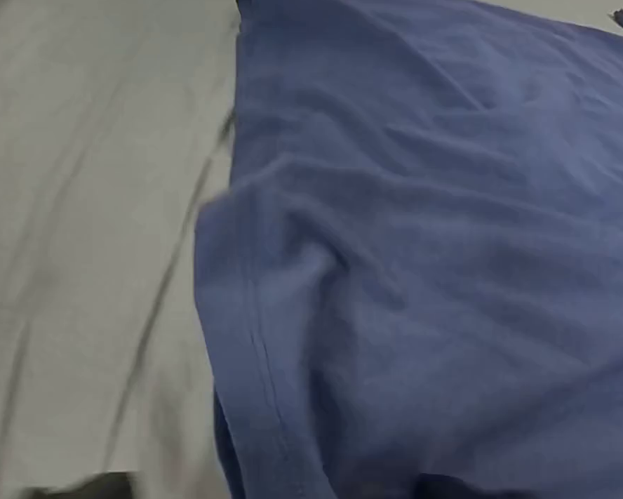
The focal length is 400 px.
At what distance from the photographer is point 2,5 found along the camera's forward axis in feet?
1.092

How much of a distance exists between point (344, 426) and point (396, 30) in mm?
265

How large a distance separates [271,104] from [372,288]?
12.2 centimetres

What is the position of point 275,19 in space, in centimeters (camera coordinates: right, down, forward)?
(-2.2, -16.7, 26.0)

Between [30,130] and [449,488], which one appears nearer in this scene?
[449,488]

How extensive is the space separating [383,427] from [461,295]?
7.1 cm

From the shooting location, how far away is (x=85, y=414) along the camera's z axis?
0.127m

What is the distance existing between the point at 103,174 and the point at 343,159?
4.92 inches

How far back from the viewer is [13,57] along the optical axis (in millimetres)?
255

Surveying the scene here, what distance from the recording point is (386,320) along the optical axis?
0.548ft

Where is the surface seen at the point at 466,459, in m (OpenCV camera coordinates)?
(0.066, 0.083, 0.141)

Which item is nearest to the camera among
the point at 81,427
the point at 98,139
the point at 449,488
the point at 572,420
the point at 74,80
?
the point at 449,488

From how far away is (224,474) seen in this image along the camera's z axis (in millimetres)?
117

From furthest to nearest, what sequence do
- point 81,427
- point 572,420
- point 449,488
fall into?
point 572,420, point 81,427, point 449,488

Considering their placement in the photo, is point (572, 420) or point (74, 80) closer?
point (572, 420)

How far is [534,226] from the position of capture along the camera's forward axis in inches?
7.70

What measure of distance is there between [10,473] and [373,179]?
21.6 centimetres

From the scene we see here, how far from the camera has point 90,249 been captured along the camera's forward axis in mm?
163

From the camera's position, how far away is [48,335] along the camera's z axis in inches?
5.60

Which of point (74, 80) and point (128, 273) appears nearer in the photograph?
point (128, 273)

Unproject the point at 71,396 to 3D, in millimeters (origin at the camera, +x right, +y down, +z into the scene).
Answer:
(-95, 56, 130)

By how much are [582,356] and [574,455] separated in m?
0.048

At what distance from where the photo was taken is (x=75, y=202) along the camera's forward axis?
17.6 centimetres
